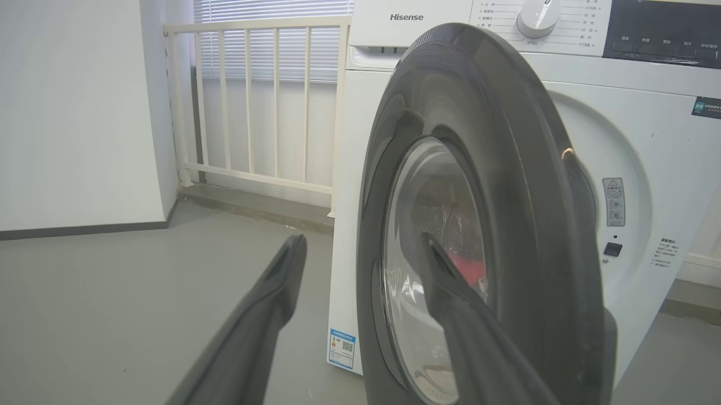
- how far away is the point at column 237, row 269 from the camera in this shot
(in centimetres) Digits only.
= 112.3
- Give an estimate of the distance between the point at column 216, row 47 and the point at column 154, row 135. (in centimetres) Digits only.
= 53.3
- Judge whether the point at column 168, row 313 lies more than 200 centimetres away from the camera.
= no
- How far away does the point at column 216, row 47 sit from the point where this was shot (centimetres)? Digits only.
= 132.8
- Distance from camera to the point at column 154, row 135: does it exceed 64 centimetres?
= yes
